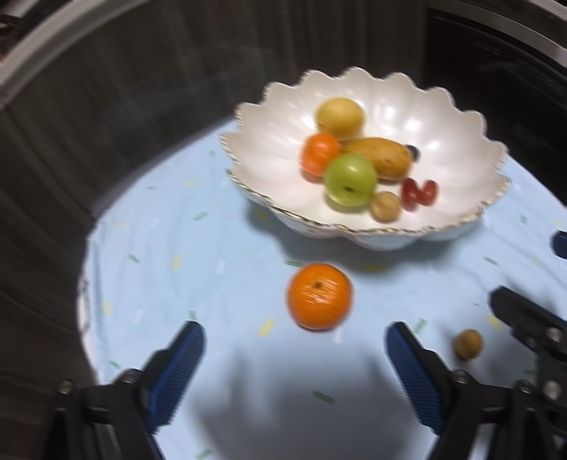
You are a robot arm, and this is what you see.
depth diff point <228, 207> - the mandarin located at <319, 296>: 10.8 cm
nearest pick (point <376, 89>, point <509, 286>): point <509, 286>
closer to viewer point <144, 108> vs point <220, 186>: point <220, 186>
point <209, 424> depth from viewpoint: 14.2 cm
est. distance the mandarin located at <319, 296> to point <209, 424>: 12.9 cm
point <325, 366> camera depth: 16.1 cm
